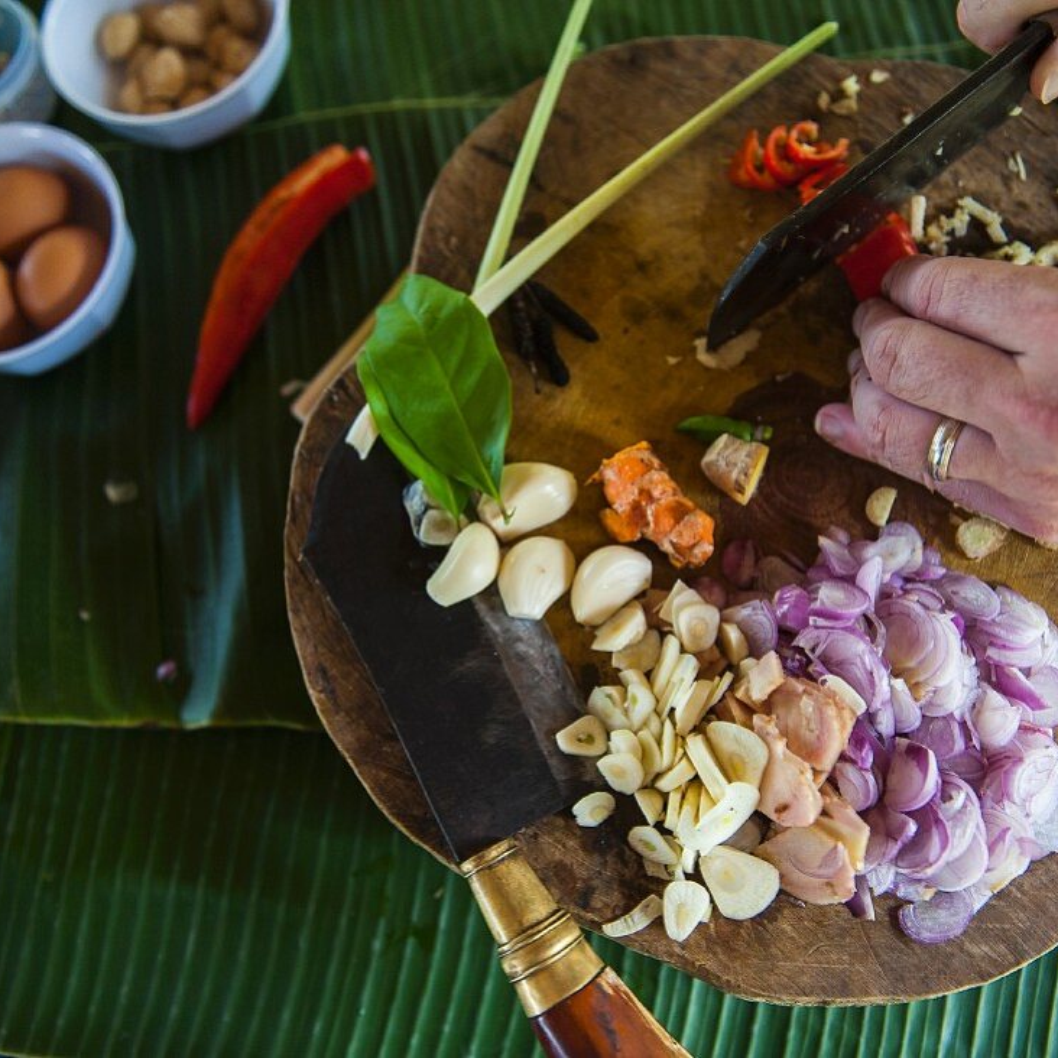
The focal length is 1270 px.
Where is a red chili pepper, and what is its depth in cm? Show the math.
Position in the image: (269, 265)
Opposite edges: (187, 424), (343, 146)
Apparent size = √((343 − 187)² + (424 − 146)²) = 319 px
Actual size ≈ 13.7 cm
Depth = focal length × actual size / apparent size = 1270 × 13.7 / 319 = 54.5 cm
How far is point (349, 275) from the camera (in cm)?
56.9
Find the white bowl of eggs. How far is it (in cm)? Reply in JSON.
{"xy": [2, 250], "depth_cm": 54.5}
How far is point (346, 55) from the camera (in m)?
0.59
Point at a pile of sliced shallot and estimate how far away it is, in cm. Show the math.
Position in the image: (924, 713)
Opposite edges: (828, 532), (1011, 879)
Apparent size = √((1011 − 828)² + (879 − 532)²) = 392 px
Actual size ≈ 13.4 cm
Depth = focal length × actual size / apparent size = 1270 × 13.4 / 392 = 43.4 cm
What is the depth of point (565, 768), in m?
0.44
